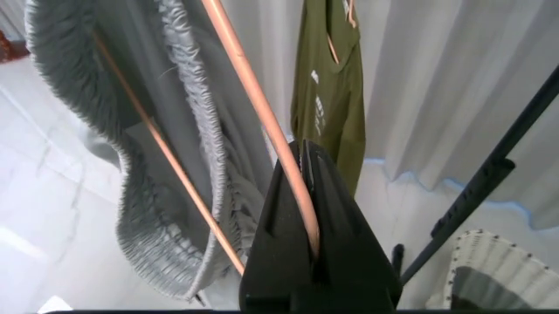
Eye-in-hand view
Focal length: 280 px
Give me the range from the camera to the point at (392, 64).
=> About 105.7 cm
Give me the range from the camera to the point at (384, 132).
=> About 131.4 cm
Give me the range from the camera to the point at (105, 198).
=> About 135.4 cm
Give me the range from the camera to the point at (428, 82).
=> About 103.4 cm
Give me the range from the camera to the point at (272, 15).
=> About 115.0 cm
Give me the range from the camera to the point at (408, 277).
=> About 87.0 cm
